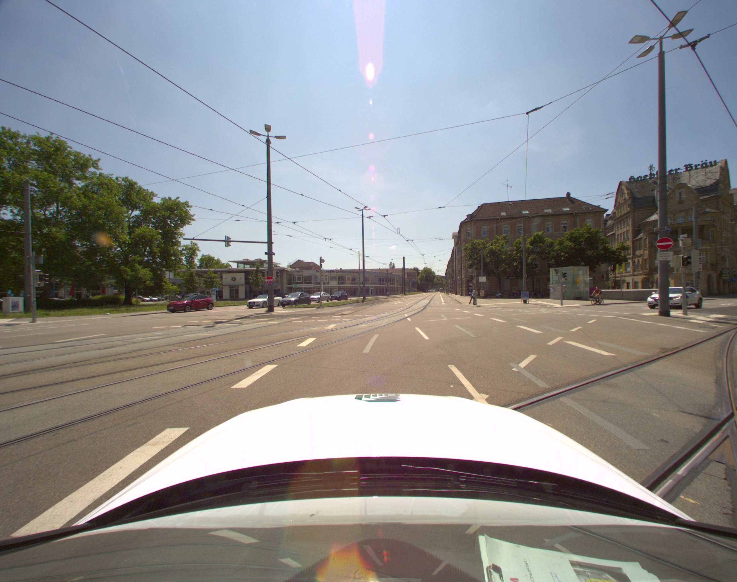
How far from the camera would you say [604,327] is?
10.5 m

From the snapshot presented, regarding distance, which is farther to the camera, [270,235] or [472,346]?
[270,235]

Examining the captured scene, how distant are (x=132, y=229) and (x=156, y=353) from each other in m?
41.3

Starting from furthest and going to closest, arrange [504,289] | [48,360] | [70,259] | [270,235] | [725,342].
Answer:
[504,289], [70,259], [270,235], [725,342], [48,360]

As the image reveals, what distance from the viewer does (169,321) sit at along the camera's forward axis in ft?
48.9

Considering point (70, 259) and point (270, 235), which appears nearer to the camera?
point (270, 235)

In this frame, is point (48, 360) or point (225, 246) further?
point (225, 246)

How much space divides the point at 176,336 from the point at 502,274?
48.0 meters

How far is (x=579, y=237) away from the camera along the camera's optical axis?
42749 mm

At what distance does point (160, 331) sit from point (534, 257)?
52478 mm

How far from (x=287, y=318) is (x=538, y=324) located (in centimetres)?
1263

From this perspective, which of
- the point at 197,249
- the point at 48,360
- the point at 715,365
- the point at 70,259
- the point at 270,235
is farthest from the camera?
the point at 197,249

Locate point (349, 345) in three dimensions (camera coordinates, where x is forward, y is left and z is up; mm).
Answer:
(7675, 686, -1539)

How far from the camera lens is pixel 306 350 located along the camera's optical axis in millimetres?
7118

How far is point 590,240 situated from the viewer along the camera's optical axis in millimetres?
41714

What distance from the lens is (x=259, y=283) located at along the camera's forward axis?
154 ft

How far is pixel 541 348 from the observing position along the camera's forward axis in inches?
271

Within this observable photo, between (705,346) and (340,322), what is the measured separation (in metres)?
12.4

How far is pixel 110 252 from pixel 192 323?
34.0m

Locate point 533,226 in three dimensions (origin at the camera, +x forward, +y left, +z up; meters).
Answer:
(53.62, -31.09, 12.12)

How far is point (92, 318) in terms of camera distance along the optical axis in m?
20.7

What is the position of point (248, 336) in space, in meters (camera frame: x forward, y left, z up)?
(9.72, 4.40, -1.64)

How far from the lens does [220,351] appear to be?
23.4ft
